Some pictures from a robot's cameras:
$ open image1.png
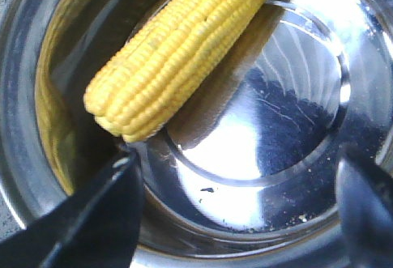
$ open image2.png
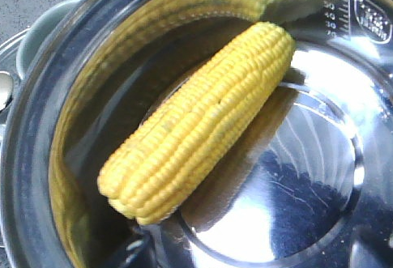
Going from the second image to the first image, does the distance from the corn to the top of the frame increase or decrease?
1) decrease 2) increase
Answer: 1) decrease
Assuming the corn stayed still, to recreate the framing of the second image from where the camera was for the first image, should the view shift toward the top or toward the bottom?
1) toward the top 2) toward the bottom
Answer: 1) toward the top
